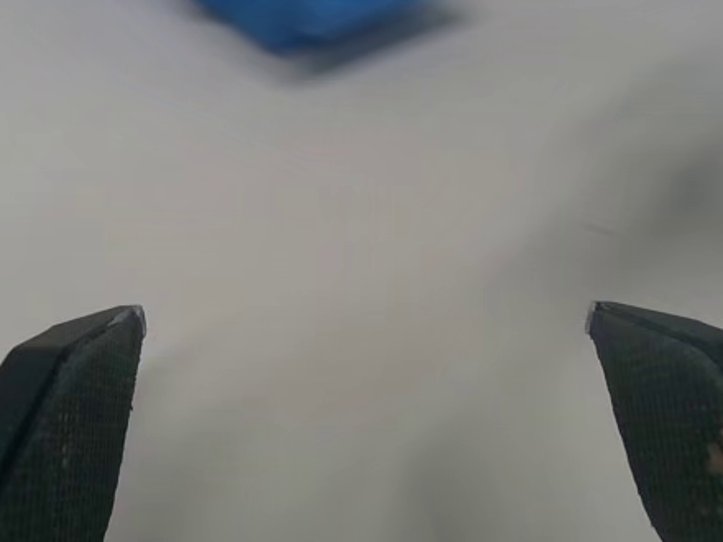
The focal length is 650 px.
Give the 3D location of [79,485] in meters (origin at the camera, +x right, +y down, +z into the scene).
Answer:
(-0.033, 0.025, 0.072)

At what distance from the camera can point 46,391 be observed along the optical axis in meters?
0.067

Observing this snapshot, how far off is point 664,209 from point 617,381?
15.1 centimetres

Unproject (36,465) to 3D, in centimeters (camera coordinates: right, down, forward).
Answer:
(-3.2, 2.0, 6.2)

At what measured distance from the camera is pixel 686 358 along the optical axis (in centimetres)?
8.0

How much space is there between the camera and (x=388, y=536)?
0.409 ft

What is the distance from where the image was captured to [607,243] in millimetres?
206

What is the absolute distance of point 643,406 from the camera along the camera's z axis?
0.294 feet

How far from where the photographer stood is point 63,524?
2.67 inches

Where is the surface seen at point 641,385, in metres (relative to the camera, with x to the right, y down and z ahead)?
(0.038, 0.015, 0.090)

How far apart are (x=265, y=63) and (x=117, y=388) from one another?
17.2cm

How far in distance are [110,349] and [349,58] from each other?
0.620 feet

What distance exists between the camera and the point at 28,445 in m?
0.061

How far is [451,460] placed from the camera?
0.445ft

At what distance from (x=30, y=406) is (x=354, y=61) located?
0.207 m

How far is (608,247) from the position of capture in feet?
0.672
